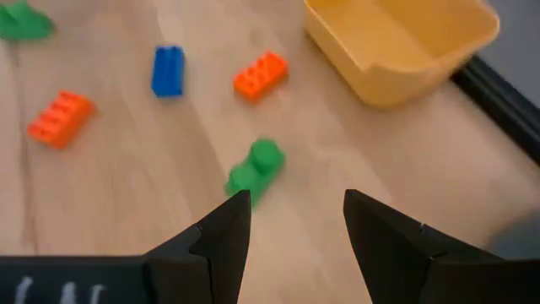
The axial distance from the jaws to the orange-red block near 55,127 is 18 centimeters.
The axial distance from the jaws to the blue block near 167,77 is 23 centimeters.
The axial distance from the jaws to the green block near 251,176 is 13 centimeters.
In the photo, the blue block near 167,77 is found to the left of the gripper.
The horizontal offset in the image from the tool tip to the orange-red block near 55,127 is 24 centimeters to the left.
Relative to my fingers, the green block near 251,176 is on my left.
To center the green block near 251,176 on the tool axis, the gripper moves 3 centimeters to the left and 5 centimeters down.
